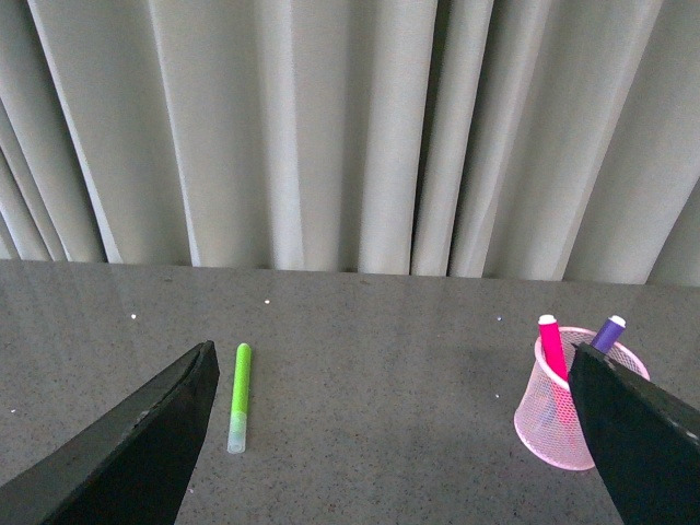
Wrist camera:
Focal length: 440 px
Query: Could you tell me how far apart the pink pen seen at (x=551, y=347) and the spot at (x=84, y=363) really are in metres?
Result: 0.475 meters
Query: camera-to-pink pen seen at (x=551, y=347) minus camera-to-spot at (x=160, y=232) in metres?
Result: -0.309 meters
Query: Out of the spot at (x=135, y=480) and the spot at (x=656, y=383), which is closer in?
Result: the spot at (x=135, y=480)
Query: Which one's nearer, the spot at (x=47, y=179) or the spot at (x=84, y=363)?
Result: the spot at (x=84, y=363)
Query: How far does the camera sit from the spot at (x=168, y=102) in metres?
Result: 0.519 meters
